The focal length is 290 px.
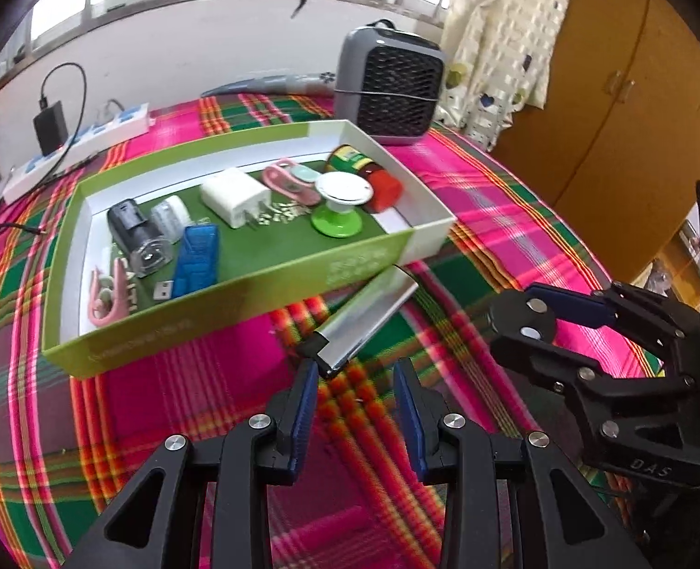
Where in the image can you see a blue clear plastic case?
(197,258)

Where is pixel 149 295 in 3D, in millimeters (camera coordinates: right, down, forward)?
(-113, 5, 132)

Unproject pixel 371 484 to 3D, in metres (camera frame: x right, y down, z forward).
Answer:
(0.009, 0.086, 0.101)

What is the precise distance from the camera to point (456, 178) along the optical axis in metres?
0.27

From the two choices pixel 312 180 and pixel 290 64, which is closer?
pixel 312 180

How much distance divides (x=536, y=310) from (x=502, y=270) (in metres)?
0.08

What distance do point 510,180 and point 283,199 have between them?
0.29 metres

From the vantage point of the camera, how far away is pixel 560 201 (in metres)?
0.76

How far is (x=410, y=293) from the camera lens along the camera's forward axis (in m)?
0.16

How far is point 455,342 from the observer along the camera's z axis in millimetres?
152

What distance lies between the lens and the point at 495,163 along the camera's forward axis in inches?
13.33

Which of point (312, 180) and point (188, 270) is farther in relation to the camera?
point (312, 180)

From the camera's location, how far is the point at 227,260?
0.512 ft

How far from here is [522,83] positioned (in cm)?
62.6

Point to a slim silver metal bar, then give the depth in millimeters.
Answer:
[362, 319], 139 millimeters

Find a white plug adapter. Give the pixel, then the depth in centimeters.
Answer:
[237, 197], 16.2 centimeters

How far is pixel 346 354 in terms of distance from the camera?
0.13m

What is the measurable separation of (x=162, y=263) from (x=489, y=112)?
3.157 ft

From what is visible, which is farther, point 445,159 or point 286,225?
point 445,159

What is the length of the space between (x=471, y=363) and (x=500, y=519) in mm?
91
